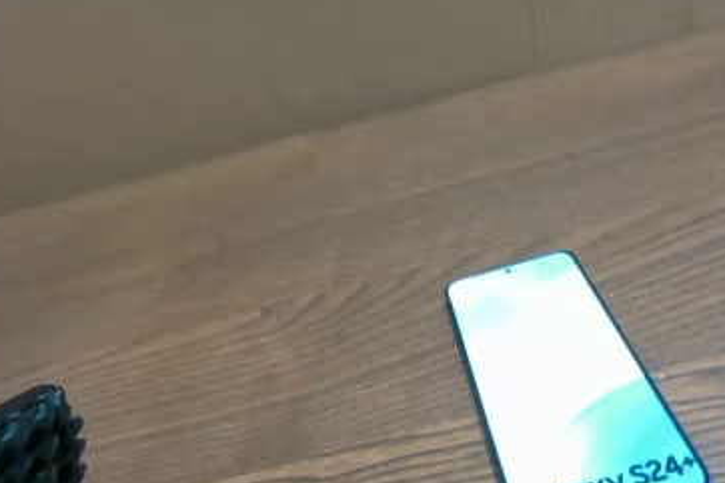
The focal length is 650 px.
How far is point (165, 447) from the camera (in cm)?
32.8
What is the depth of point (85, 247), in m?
0.536
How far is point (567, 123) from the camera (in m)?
0.517
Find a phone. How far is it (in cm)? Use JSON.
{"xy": [599, 463], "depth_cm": 25.4}
